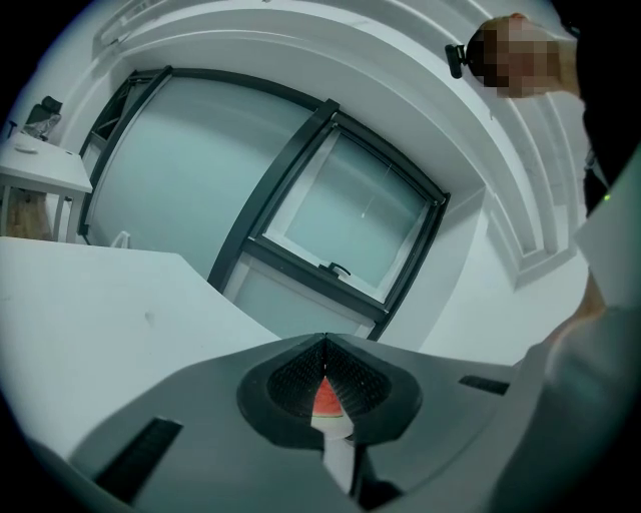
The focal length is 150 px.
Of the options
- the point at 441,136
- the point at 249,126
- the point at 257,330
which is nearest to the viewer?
the point at 257,330

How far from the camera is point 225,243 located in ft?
2.02

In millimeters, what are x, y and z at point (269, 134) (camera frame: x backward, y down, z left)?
(-679, -679, 291)

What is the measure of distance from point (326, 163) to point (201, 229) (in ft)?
2.47

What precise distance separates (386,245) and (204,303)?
84.6cm

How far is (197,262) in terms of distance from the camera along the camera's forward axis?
0.69m

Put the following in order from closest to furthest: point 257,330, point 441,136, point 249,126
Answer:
point 257,330, point 441,136, point 249,126

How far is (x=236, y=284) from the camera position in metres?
0.73

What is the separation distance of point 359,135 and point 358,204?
39.0 cm

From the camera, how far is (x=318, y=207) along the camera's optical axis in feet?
2.46

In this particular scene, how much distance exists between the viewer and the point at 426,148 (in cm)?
61.1

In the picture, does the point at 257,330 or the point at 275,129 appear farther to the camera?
the point at 275,129

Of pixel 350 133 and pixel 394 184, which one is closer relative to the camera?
pixel 350 133

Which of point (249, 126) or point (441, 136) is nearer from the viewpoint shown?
point (441, 136)

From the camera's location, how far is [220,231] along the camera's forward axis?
694 millimetres

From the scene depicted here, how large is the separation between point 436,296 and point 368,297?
0.34m

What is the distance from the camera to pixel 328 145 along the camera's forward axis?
2.334ft

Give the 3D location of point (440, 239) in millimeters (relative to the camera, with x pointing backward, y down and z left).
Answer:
(-723, -96, -663)

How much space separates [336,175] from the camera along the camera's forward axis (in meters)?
0.74

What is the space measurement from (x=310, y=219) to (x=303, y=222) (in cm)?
3.9

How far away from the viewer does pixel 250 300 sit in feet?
2.46

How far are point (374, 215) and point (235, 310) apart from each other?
2.516 ft

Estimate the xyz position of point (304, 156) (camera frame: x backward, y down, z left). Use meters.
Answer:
(-0.652, -0.487, 0.084)
